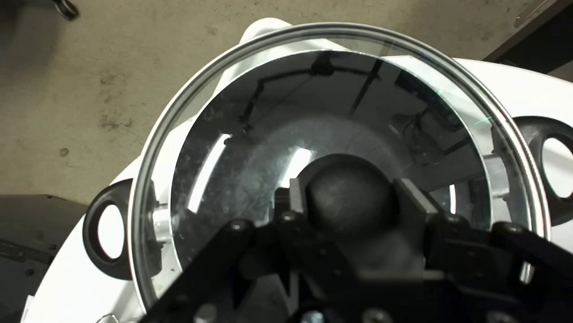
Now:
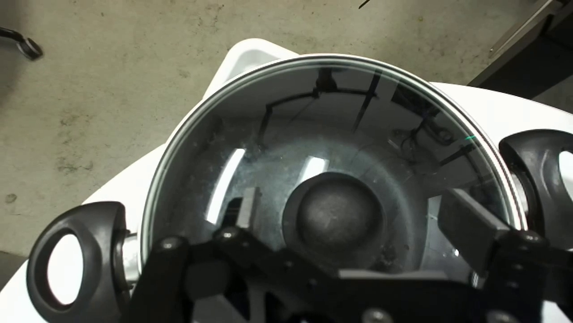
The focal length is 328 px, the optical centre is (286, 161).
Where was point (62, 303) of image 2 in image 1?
[111, 257]
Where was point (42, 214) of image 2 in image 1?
[91, 166]
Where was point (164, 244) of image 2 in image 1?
on the gripper
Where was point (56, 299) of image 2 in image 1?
[106, 254]
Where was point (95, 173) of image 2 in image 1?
[134, 130]
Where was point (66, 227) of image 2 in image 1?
[108, 199]
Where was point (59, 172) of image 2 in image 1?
[103, 128]
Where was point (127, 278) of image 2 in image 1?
[157, 239]
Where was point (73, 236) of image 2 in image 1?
[115, 206]
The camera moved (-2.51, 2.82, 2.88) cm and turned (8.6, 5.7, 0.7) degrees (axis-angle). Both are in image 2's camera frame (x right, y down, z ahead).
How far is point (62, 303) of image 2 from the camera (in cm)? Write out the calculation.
Match in image 1: (111, 257)
Lens distortion: small
With the camera's turn undone = (111, 257) rotated by (-8.6, -5.7, -0.7) degrees = (56, 324)
Shift in y = 324 - 303 = 21 px
Pixels from centre = 324 - 161 = 163 px
Depth = (focal length · move down - pixels from centre · move ahead) / shift = (328 · 2.82 - 163 · 2.88) / 21 = (924.96 - 469.44) / 21 = 455.52 / 21 = 21.7 cm
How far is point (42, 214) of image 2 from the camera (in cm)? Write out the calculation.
Match in image 1: (91, 166)
Lens distortion: small
With the camera's turn undone = (91, 166) rotated by (-8.6, -5.7, -0.7) degrees = (41, 221)
Shift in y = 221 - 214 = 7 px, too small to triangulate
Depth ≈ 106.3 cm
